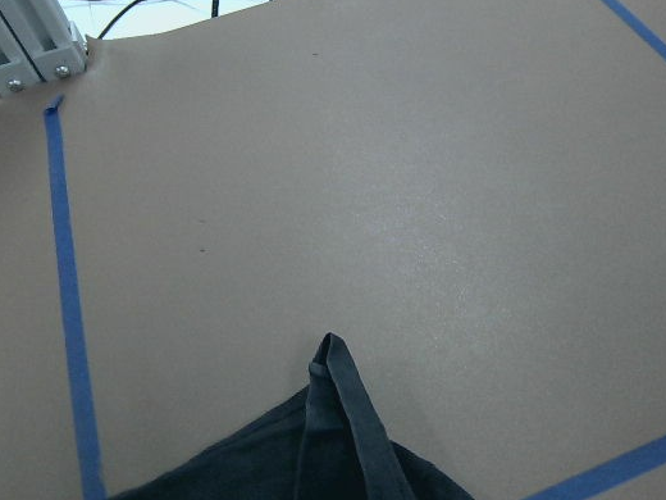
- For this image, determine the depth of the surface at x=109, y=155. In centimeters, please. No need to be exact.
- Its depth is about 39 cm.
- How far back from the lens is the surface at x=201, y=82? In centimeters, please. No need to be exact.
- The depth is 42 cm.
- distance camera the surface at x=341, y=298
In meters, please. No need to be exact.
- Roughly 0.31 m from the viewpoint.
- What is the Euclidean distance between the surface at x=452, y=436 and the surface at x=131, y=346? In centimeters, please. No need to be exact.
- Approximately 17 cm.
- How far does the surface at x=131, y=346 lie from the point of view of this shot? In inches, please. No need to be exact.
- I'd estimate 12 in.
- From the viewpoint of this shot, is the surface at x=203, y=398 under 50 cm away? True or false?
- True.
